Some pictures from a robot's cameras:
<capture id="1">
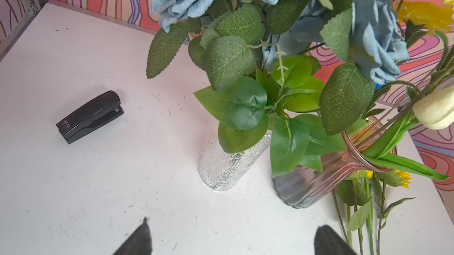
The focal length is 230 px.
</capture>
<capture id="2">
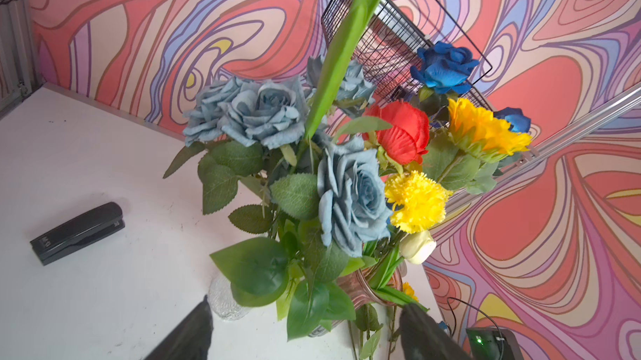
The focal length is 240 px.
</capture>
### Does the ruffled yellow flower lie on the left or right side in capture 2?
Right.

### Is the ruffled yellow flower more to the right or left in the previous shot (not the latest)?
Right.

